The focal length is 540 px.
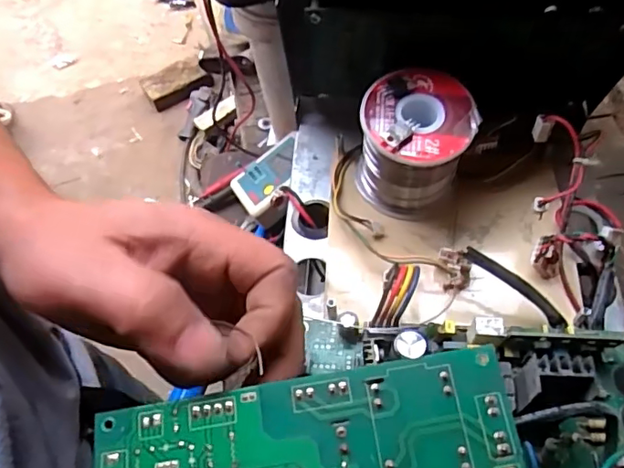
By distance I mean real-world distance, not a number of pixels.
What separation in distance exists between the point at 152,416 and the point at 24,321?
173 millimetres

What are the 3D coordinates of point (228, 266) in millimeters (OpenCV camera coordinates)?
(-31, 12, 207)

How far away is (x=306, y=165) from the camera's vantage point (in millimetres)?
343

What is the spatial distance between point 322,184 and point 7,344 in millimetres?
204

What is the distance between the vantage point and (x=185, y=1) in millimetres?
1886

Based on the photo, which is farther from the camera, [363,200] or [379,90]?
[363,200]

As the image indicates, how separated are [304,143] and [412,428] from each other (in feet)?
0.704

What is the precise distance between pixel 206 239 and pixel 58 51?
1.848m

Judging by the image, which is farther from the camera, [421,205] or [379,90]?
[421,205]

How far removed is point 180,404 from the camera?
7.47 inches

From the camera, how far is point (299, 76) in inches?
12.84

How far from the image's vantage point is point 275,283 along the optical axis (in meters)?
0.208

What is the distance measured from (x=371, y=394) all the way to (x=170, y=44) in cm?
182.6

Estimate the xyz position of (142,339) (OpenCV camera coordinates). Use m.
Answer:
(-0.054, 0.033, 0.174)

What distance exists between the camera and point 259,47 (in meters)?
0.439

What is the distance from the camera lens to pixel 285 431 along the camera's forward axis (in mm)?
183

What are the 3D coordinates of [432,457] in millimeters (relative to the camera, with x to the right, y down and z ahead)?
(40, 73, 176)

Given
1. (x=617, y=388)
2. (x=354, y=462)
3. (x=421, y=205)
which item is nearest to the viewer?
(x=354, y=462)

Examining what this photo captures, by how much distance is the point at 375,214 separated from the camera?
316mm

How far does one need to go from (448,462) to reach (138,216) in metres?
0.138

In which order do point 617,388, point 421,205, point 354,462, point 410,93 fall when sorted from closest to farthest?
1. point 354,462
2. point 617,388
3. point 410,93
4. point 421,205

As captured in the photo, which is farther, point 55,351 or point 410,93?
point 55,351

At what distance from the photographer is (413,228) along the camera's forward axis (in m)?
0.313
